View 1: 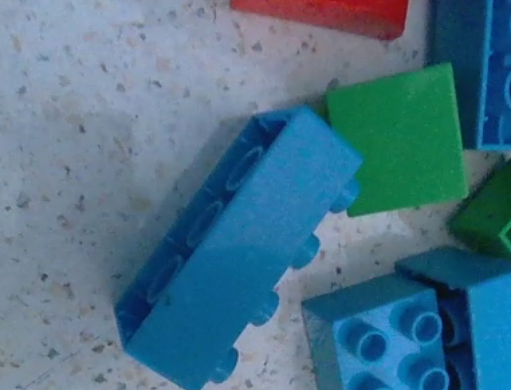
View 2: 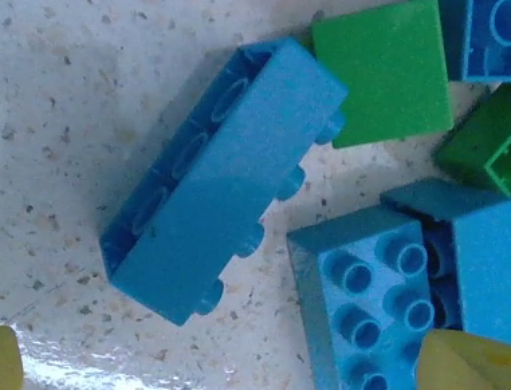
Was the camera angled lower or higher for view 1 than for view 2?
higher
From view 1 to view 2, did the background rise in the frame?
yes
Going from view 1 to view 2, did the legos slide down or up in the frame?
up
